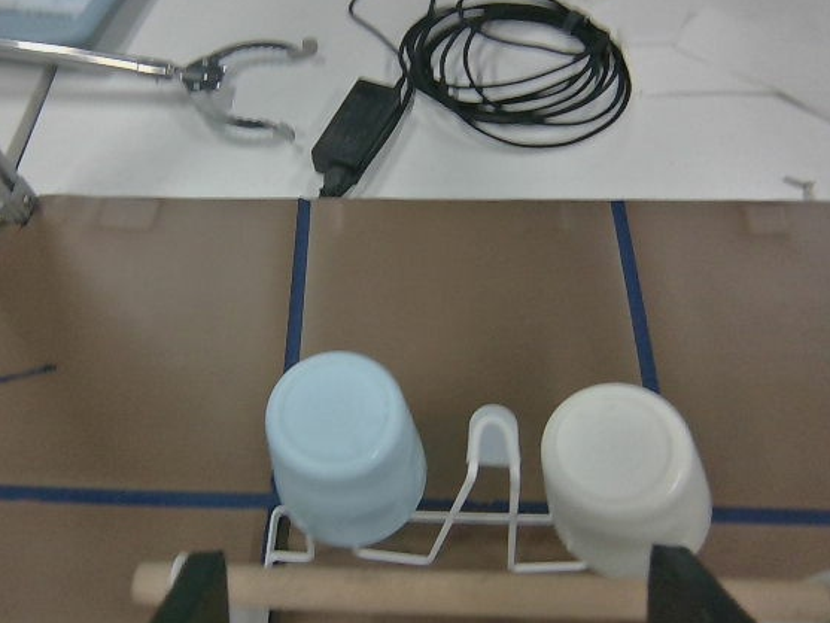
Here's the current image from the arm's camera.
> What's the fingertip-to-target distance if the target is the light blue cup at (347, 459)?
The distance from the fingertips to the light blue cup at (347, 459) is 134 mm.
